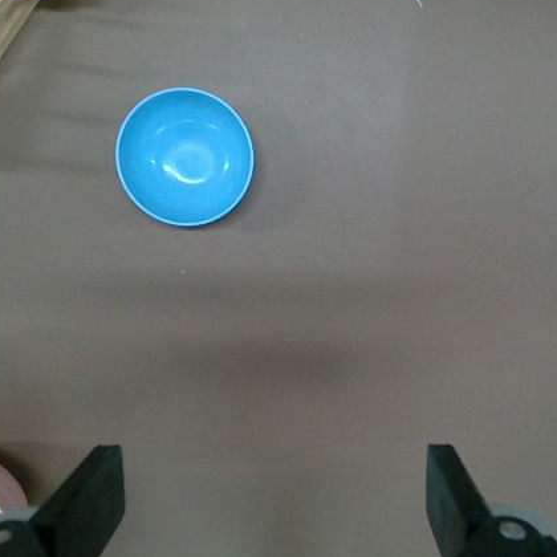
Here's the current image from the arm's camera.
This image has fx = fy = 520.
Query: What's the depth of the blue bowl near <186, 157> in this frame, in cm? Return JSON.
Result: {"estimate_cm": 55}
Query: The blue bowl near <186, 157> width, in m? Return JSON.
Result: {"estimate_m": 0.14}
